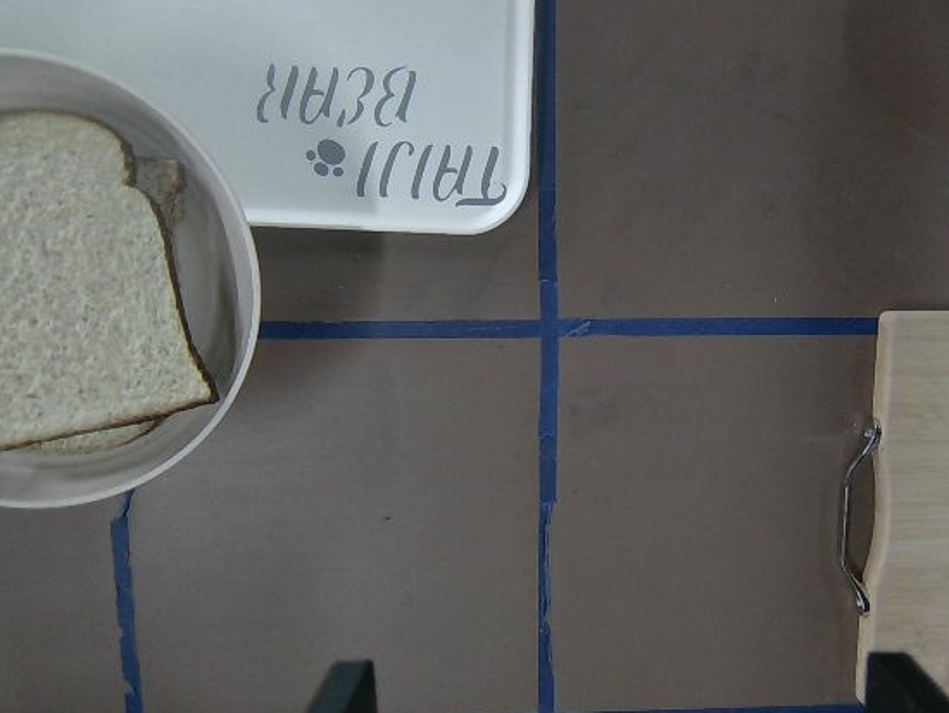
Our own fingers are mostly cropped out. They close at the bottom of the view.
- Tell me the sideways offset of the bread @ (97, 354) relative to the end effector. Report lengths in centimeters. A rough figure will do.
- Something like 20 cm left.
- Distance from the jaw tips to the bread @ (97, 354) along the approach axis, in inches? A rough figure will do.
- About 7 in along the axis.
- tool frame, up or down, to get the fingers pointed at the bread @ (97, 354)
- You'd move up.
